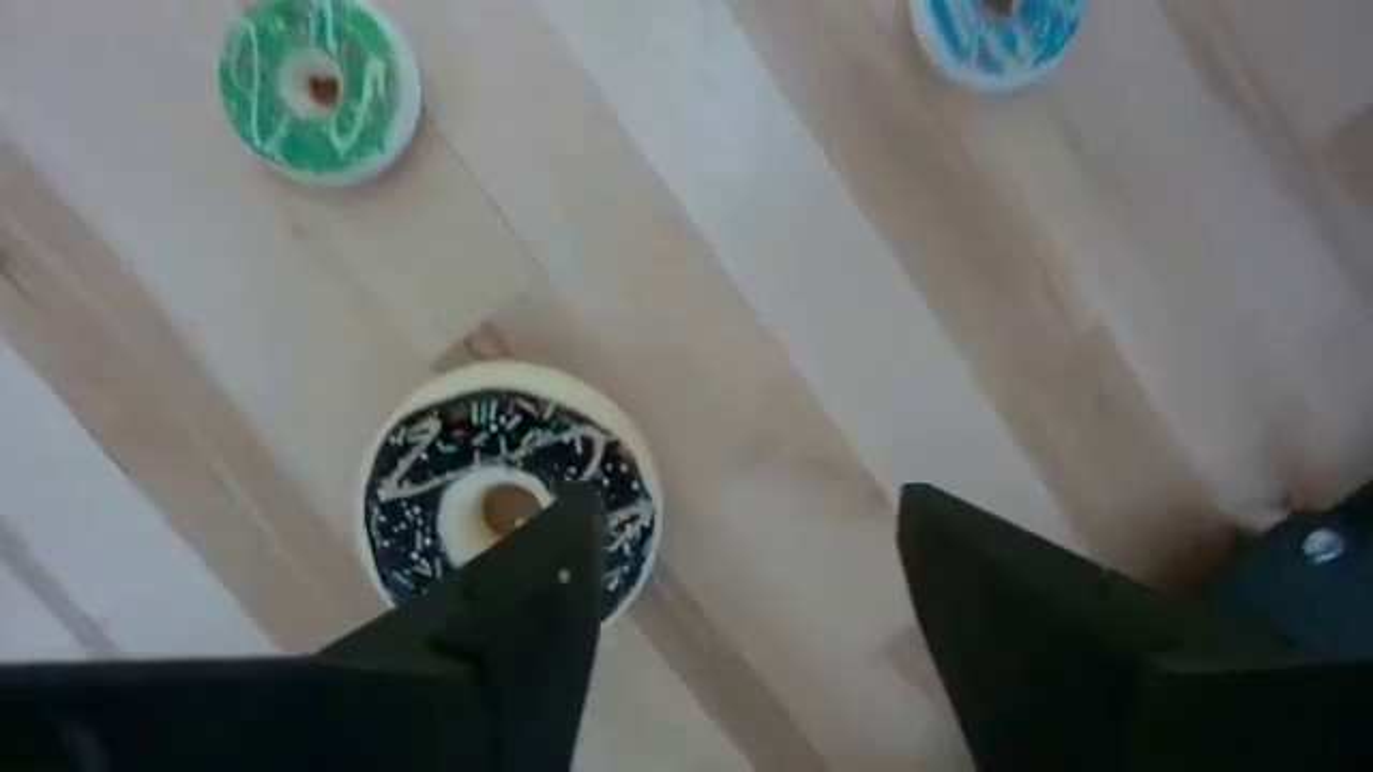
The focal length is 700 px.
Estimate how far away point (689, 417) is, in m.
0.209
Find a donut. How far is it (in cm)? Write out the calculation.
Pixel: (316, 56)
Opposite edges: (222, 92), (419, 92)
Size in the image = 419 - 222 = 197 px
Actual size ≈ 4.8 cm
Depth = focal length * actual size / size in the image = 700 * 4.8 / 197 = 17.1 cm
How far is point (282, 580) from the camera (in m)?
0.206
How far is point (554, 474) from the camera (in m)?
0.182
